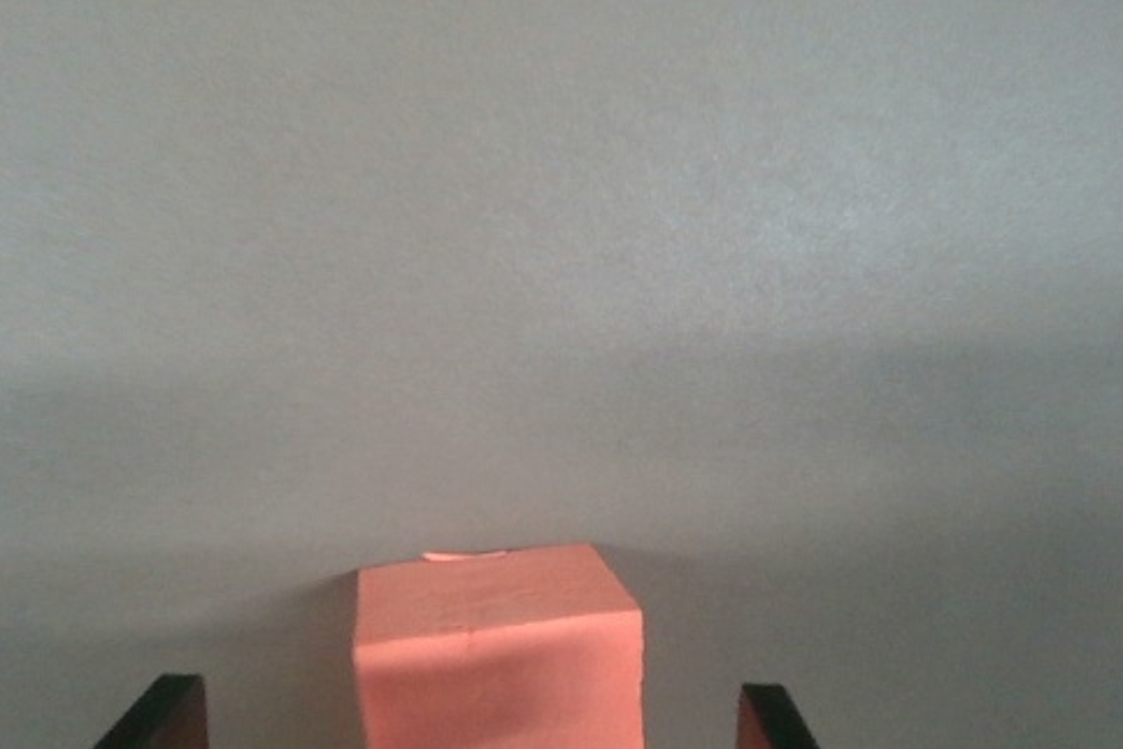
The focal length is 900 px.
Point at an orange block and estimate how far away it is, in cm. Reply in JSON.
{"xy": [505, 719], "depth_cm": 18.5}
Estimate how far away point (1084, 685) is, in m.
0.271
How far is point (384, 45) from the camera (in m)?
0.226
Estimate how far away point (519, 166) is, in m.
0.234
